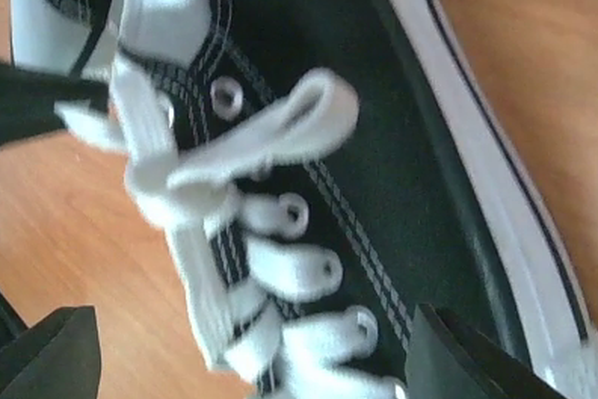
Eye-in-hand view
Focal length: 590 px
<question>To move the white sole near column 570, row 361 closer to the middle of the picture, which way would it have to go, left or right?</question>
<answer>left</answer>
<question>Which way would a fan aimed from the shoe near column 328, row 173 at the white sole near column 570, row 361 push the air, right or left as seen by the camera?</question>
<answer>right</answer>
